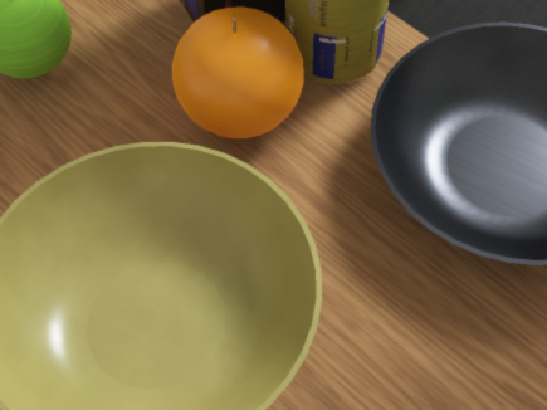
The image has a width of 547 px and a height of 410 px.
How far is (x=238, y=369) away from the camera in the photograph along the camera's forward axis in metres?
0.495

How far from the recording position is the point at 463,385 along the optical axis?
0.498 meters

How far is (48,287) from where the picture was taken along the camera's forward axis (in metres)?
0.517

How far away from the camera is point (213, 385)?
1.622 feet

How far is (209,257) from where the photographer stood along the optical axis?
53.6cm

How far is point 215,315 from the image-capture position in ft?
1.700

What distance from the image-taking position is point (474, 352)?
1.665 feet

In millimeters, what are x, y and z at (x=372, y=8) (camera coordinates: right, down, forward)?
(61, -120, 553)

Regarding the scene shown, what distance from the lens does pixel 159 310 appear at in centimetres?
52.1

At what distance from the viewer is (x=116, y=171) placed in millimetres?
529

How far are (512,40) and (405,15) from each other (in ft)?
0.283

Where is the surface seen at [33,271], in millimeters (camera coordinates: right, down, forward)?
(-134, 37, 513)

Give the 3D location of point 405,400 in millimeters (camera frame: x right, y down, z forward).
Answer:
(72, 106, 494)
